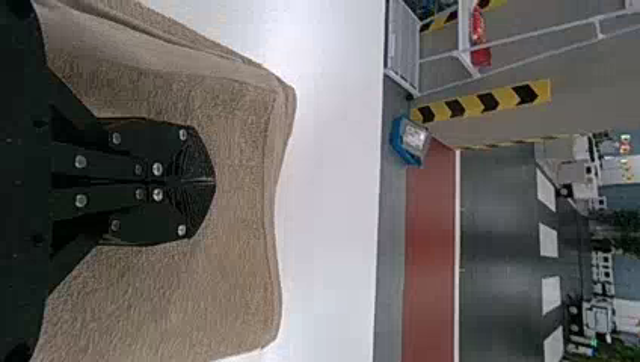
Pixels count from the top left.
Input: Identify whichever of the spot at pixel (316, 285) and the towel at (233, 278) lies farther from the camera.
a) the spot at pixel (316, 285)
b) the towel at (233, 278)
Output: a)
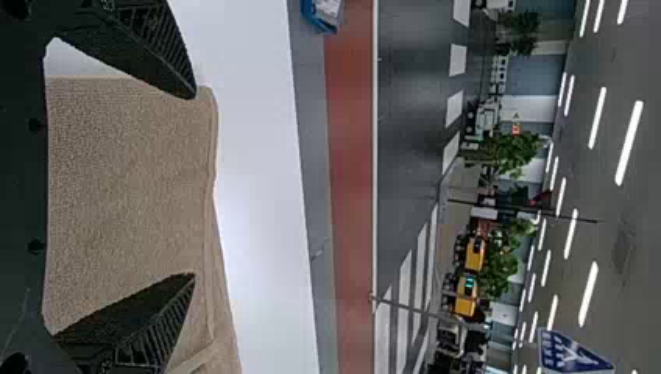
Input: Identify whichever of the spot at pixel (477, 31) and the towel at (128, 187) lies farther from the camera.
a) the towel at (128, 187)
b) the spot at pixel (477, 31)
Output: b)
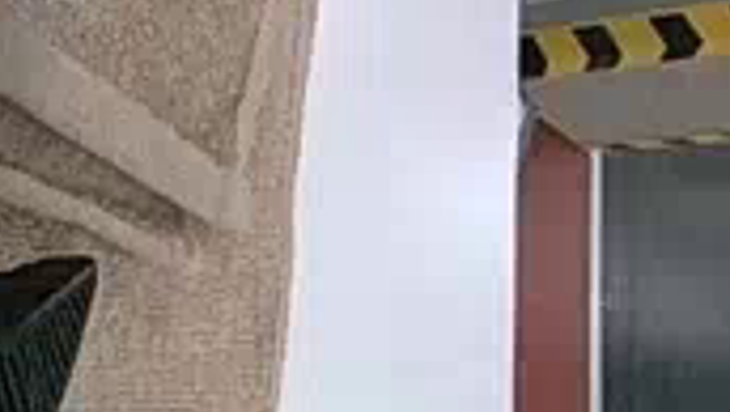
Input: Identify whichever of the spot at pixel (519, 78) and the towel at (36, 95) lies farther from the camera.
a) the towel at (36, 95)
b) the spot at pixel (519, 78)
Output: b)
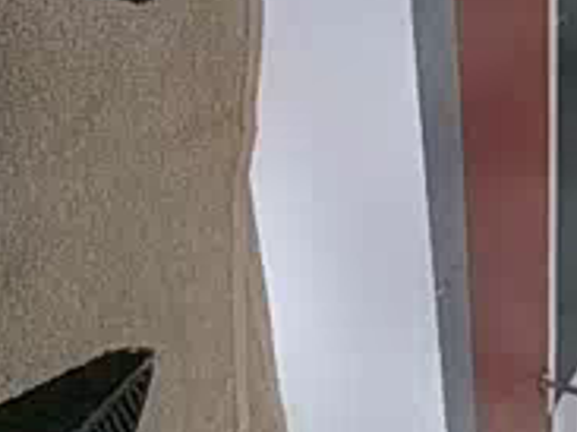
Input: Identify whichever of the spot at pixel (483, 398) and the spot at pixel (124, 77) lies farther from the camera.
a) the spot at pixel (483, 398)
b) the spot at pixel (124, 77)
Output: a)
